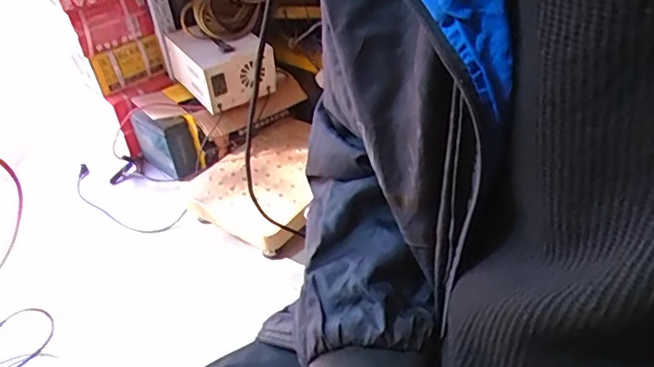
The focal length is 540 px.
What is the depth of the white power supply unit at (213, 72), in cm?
149.0
